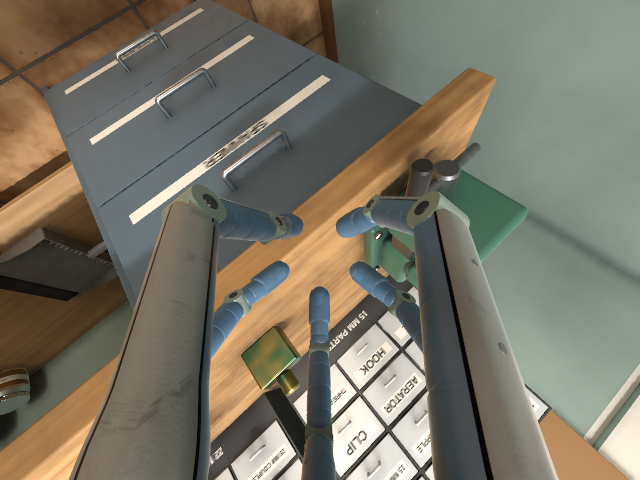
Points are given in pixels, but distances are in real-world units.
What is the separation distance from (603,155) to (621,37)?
0.250m

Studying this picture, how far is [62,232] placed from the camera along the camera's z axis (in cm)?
70.1

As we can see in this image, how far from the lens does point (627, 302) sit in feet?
2.326

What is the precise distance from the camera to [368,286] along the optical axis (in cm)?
16.2

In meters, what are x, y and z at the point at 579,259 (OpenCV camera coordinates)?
(0.807, 0.061, 0.778)

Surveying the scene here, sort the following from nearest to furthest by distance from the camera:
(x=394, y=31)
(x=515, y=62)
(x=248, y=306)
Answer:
1. (x=248, y=306)
2. (x=515, y=62)
3. (x=394, y=31)

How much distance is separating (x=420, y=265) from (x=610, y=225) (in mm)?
993

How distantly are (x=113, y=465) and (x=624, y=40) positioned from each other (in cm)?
82.9

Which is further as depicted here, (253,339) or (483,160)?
(483,160)

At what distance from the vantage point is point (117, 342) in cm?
94.2

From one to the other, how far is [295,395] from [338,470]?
0.168 m

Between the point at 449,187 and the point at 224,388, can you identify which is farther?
the point at 224,388

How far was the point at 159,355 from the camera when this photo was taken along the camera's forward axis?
0.134 feet

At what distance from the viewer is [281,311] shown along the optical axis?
335 mm

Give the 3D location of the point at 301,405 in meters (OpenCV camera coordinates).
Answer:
(-0.044, 0.394, 0.595)

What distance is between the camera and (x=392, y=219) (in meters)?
0.100

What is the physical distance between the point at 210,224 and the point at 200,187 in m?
0.016

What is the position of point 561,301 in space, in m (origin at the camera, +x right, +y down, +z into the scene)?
(0.714, 0.182, 0.739)

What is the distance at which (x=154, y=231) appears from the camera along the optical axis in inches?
13.70

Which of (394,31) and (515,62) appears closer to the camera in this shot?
(515,62)

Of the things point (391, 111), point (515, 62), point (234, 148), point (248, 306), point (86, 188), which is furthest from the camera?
point (515, 62)

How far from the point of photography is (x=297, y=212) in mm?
267

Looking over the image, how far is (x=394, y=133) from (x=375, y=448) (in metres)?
0.622
